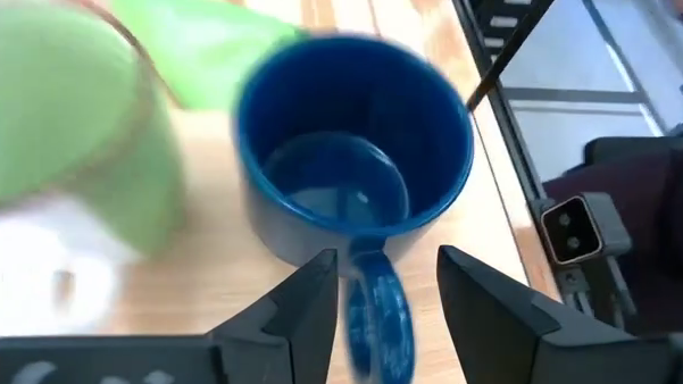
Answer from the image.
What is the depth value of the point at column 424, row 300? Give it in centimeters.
21.5 centimeters or so.
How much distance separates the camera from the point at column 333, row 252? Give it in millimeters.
I'd say 102 millimeters.
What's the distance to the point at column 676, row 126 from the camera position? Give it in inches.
Somewhere near 65.6 inches.
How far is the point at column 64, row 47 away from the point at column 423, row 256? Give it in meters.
About 0.198 meters, straight-line.
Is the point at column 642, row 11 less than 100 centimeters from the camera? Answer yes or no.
No.
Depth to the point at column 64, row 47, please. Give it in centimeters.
That's 13.1 centimeters.
